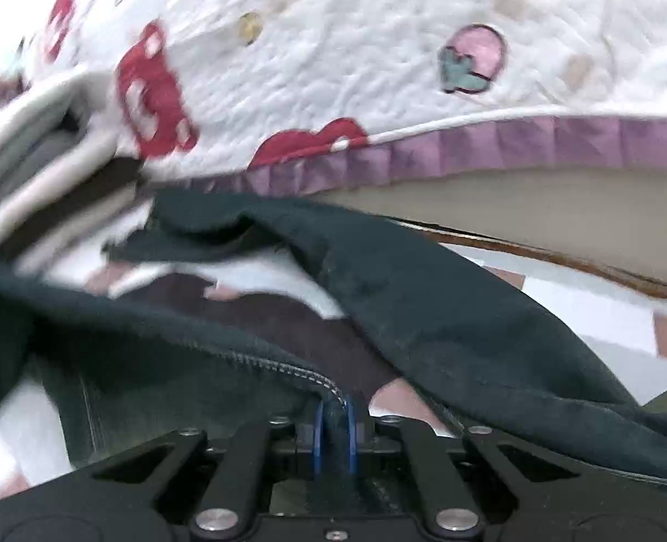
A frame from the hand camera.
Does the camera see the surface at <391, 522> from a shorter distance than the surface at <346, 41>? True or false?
True
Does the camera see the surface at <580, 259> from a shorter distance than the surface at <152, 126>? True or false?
True
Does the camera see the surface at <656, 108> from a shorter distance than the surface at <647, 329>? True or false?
True
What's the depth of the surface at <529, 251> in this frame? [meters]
0.402 meters
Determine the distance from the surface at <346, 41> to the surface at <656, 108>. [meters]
0.318 meters
